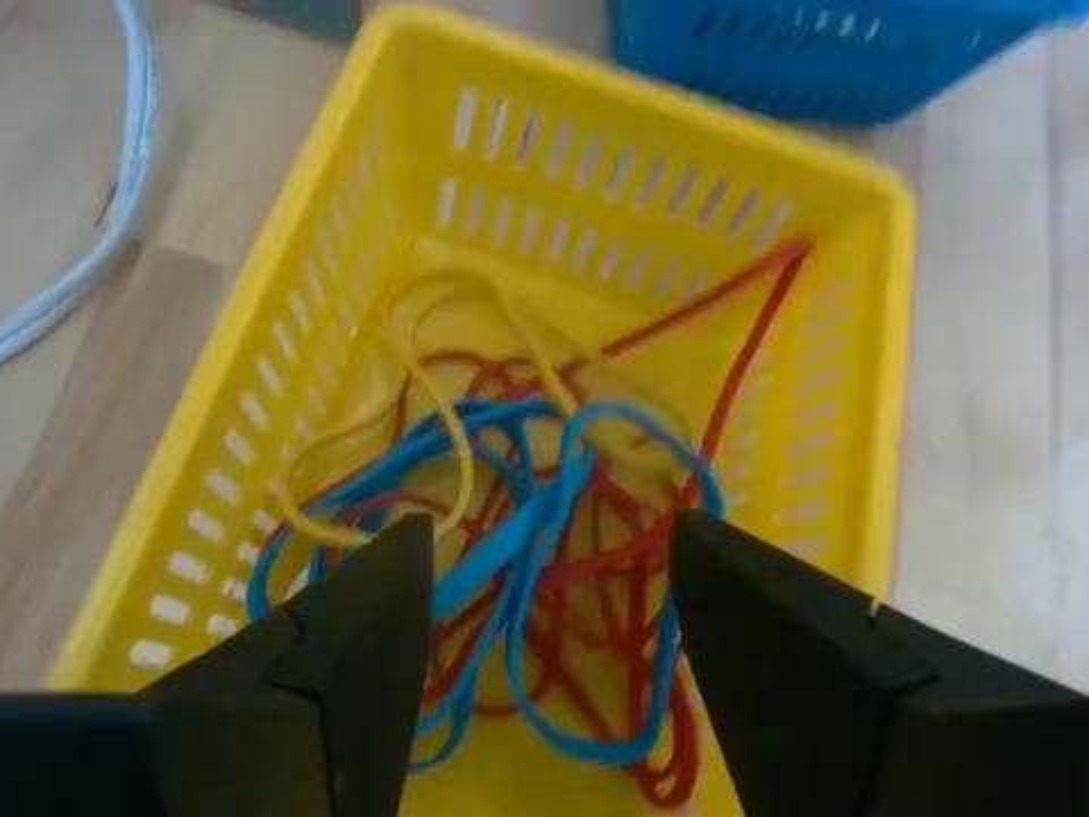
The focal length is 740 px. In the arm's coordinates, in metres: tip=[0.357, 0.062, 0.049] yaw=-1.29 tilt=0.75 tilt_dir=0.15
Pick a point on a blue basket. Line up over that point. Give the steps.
Blue basket: at (824, 60)
Going straight down, the gripper lands at: (527, 582)
Gap right in the image ≈ 0.081 m
Gap up in the image ≈ 0.138 m
Image right, in the arm's axes = (cos(yaw), sin(yaw)) = (cos(-1.29), sin(-1.29)) = (0.277, -0.961)
Image up, in the arm's axes = (-sin(yaw), cos(yaw)) = (0.961, 0.277)
Move = gap right × image right + gap up × image up = 0.081 × (0.277, -0.961) + 0.138 × (0.961, 0.277) = (0.155, -0.040) m
Target = tip + move = (0.357, 0.062) + (0.155, -0.040) = (0.512, 0.022) m
Length of the move = √(0.155² + (-0.040)²) = 0.160 m
Lined up before the move (within 0.02 m)? 0.160 ≥ 0.02, so no
